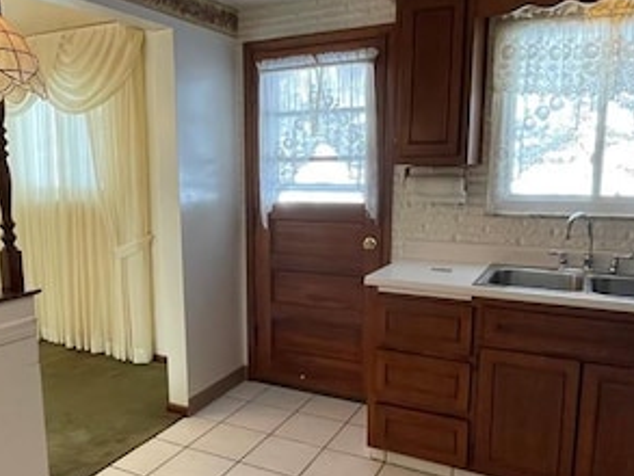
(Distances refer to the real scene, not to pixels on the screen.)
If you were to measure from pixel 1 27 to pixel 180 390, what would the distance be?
247 centimetres

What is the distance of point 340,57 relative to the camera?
321cm

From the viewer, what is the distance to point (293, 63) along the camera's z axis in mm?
3347

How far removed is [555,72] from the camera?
2767 mm

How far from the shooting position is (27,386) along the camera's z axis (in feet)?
7.22

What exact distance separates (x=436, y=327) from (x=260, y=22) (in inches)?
83.8

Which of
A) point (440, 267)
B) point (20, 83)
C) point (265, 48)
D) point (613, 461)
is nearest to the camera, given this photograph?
point (20, 83)

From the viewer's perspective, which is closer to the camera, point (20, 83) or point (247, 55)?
point (20, 83)

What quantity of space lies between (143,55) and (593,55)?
2512 millimetres

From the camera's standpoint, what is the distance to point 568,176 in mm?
2787

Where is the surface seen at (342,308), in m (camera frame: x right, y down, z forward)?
(0.14, 0.44, 3.41)

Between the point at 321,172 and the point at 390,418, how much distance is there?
4.81 ft

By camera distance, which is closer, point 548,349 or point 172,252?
point 548,349

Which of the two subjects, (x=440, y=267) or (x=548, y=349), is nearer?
(x=548, y=349)

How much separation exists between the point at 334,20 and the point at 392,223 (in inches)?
47.3

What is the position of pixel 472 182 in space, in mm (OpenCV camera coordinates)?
(791, -279, 2955)

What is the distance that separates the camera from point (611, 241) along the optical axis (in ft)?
8.96

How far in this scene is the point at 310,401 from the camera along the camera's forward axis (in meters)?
3.43

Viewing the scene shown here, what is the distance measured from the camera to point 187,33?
3.08 m

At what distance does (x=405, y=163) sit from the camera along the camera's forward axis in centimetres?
285

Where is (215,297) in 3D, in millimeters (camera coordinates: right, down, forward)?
(-652, 378, 3425)

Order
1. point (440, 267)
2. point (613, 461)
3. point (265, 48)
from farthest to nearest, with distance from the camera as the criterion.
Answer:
point (265, 48) > point (440, 267) > point (613, 461)

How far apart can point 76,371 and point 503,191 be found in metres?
3.06
